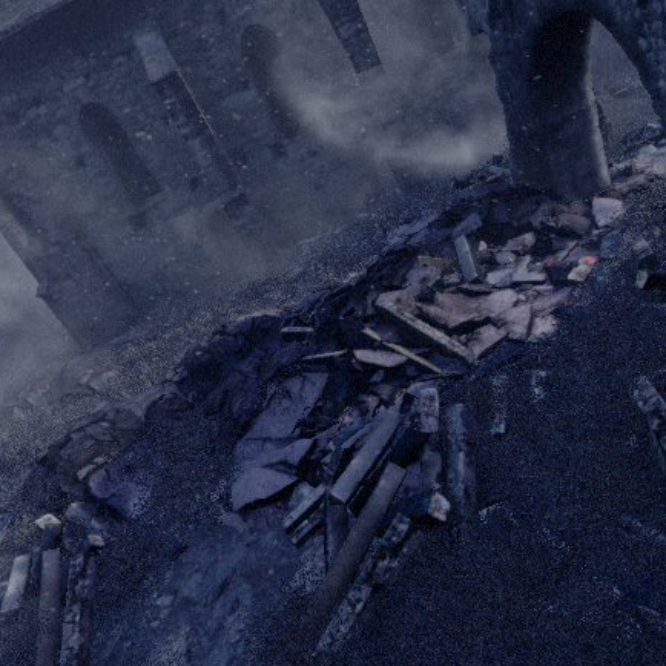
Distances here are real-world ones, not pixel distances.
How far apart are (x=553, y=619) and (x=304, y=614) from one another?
182 cm

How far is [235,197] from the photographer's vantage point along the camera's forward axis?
11954 millimetres

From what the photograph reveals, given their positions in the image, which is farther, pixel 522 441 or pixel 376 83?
pixel 376 83

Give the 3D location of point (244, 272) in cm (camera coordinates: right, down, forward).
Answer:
(-249, -172, 1424)

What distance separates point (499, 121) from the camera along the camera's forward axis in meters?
13.4

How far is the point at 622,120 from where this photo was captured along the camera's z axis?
9.65 meters

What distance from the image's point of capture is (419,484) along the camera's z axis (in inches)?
177

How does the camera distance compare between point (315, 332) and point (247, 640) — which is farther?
point (315, 332)

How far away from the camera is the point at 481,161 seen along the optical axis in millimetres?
13514

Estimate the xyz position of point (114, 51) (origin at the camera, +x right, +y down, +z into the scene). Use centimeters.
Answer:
(-507, -656, 1187)

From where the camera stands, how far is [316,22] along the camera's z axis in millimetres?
12143

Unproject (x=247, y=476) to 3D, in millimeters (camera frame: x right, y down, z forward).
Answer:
(-928, 1592, 5443)

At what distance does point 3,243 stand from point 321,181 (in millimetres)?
14171

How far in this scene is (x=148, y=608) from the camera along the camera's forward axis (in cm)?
484

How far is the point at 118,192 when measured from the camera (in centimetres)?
1302

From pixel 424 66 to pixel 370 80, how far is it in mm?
2026

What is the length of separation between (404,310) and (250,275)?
289 inches

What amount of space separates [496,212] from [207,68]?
8.35 m

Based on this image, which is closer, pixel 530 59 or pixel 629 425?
pixel 629 425

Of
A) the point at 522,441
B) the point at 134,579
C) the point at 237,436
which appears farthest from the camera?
the point at 237,436

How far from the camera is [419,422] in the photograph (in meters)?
4.36

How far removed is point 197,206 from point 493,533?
39.6ft

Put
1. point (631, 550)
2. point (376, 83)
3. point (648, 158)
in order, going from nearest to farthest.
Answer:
point (631, 550) → point (648, 158) → point (376, 83)
